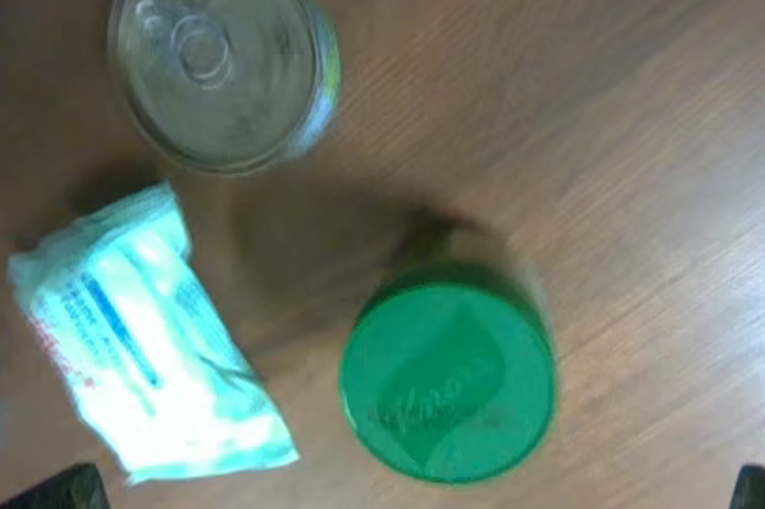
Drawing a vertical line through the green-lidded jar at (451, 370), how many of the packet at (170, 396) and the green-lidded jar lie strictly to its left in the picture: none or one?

one

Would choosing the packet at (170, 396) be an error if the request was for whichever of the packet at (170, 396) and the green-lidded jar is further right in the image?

yes

